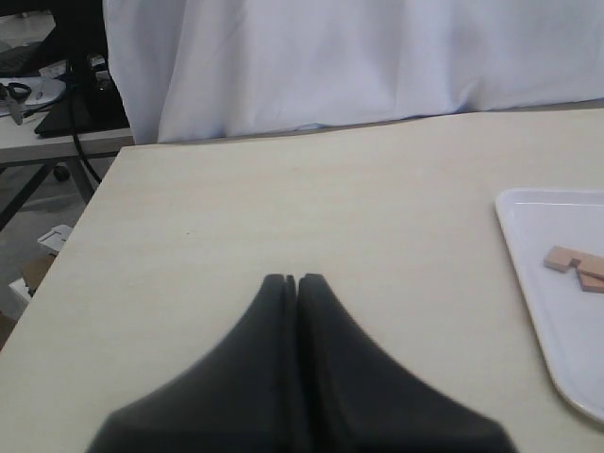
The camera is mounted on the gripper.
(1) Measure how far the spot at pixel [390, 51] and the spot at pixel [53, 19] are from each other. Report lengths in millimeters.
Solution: Close to 536 mm.
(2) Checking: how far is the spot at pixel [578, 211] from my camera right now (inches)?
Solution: Approximately 17.4 in.
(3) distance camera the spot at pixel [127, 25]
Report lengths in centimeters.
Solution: About 61.2 cm from the camera.
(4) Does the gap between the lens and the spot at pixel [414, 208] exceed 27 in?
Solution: No.
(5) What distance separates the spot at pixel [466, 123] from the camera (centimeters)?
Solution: Looks like 63.6 cm.
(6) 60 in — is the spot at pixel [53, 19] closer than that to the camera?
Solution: Yes.
